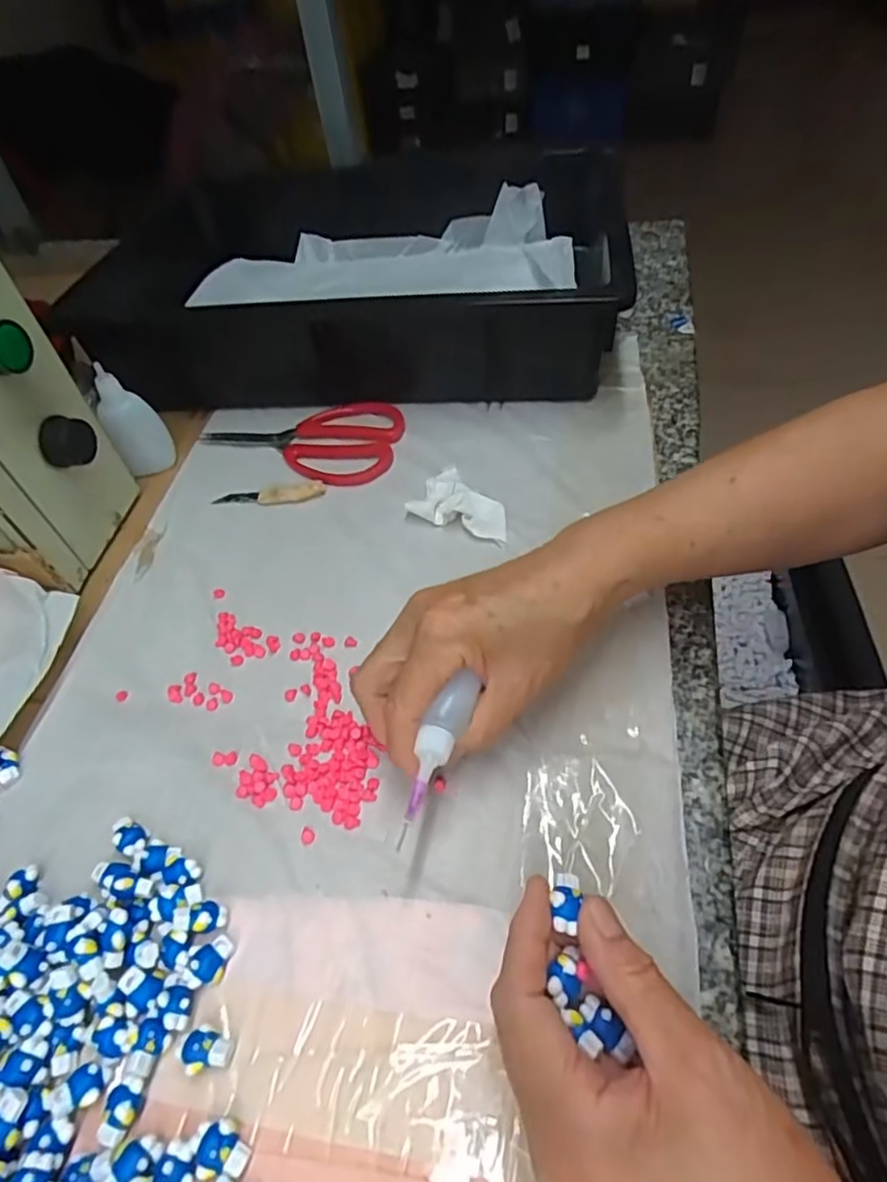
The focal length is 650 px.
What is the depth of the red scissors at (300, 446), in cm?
50.9
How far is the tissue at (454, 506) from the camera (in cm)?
43.8
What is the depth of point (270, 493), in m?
0.468
